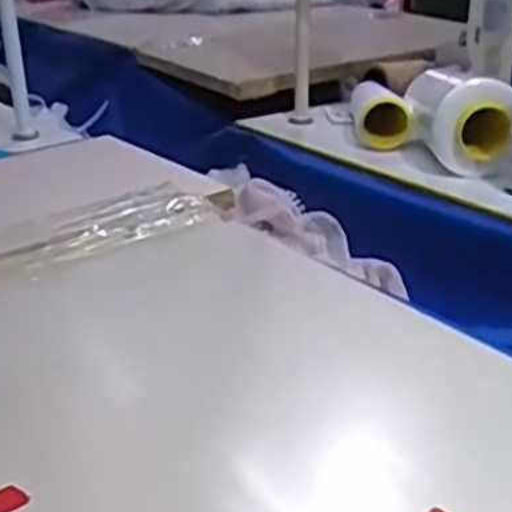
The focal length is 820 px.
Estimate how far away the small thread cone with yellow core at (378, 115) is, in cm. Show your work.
Opposite edges: (376, 82), (376, 150)
True size ≈ 7.4 cm
Size in the image = 150 − 82 = 68 px
Distance = focal length × true size / size in the image = 820 × 7.4 / 68 = 89.2 cm
